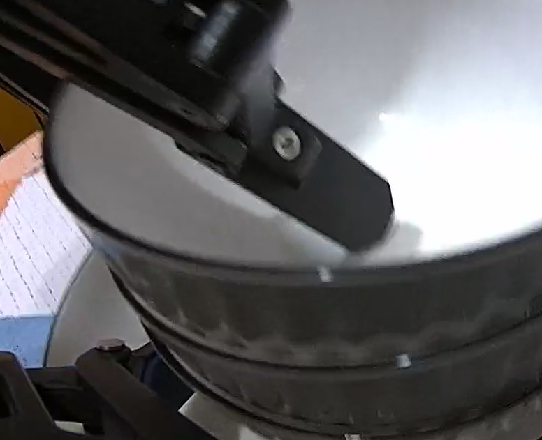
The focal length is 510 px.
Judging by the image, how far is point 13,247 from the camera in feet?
0.93

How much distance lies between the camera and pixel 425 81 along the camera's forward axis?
14.1cm

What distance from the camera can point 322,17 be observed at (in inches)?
5.59

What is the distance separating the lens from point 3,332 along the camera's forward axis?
0.23 metres

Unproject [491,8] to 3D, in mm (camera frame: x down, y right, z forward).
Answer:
(-59, 59, 126)

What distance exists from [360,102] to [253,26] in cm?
7.1

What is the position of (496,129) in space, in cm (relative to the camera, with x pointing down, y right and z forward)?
(-2.5, 6.0, 13.0)

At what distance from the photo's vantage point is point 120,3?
7.4 centimetres

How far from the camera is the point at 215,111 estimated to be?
0.09 m

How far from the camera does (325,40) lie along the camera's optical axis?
0.470 feet

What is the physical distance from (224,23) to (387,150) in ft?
0.25

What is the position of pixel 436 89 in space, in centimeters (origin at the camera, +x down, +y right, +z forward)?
(-3.7, 4.6, 14.0)

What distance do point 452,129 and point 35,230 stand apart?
0.25 metres

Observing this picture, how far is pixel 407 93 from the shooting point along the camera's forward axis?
5.69 inches

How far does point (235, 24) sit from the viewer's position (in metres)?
0.08
